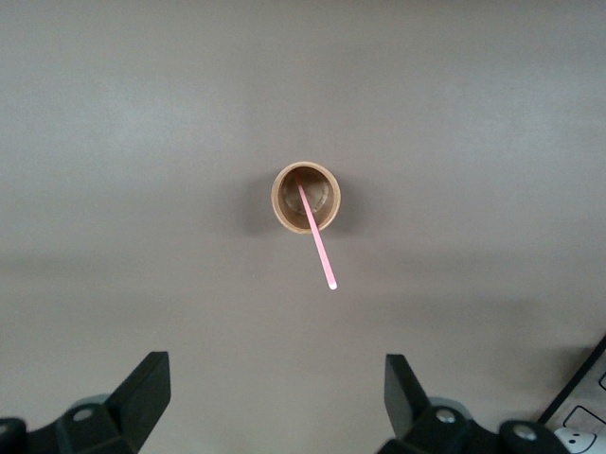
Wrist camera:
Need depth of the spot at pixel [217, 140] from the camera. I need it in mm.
532 mm

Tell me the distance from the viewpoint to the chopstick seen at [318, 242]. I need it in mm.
390 mm

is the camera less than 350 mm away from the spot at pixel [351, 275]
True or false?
False

